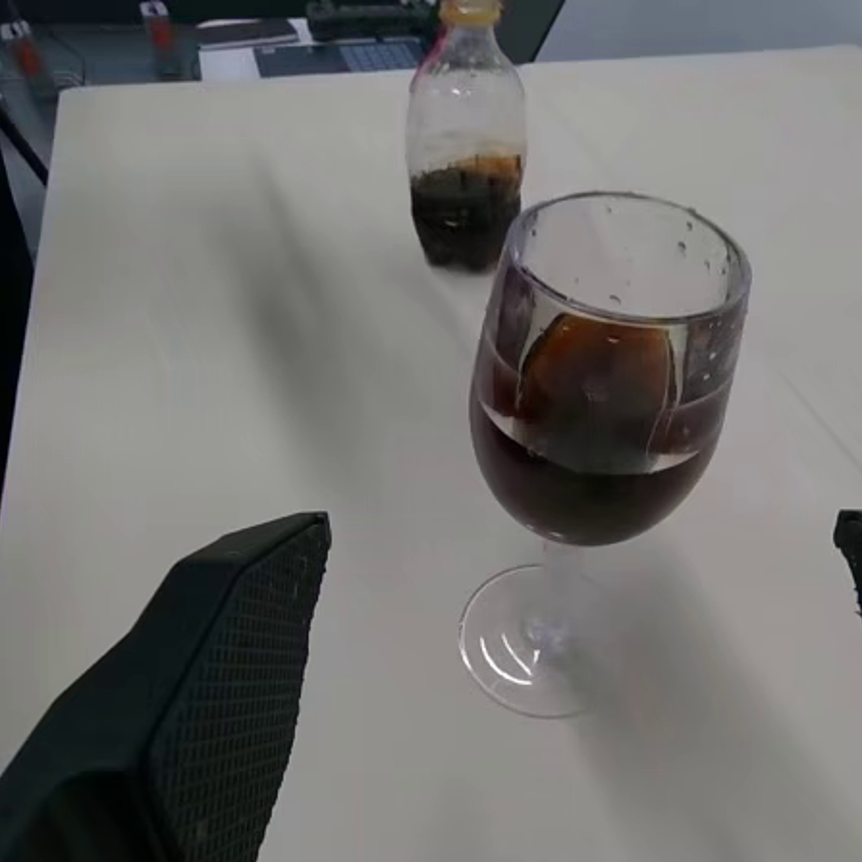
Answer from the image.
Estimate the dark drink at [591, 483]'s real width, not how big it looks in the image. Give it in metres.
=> Approximately 0.063 m.
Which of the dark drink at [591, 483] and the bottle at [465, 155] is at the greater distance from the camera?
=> The bottle.
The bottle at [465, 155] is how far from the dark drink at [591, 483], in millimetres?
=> Approximately 281 mm.
